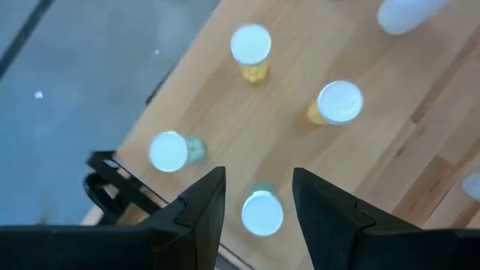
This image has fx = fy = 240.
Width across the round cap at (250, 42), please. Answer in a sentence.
The round cap at (250, 42) is approximately 2.6 cm in width.
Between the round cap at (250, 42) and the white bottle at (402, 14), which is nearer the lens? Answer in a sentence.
Of the white bottle at (402, 14) and the round cap at (250, 42), the lower depth value goes to the round cap.
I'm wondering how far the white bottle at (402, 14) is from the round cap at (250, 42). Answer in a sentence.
The straight-line distance between the round cap at (250, 42) and the white bottle at (402, 14) is 12.5 cm.
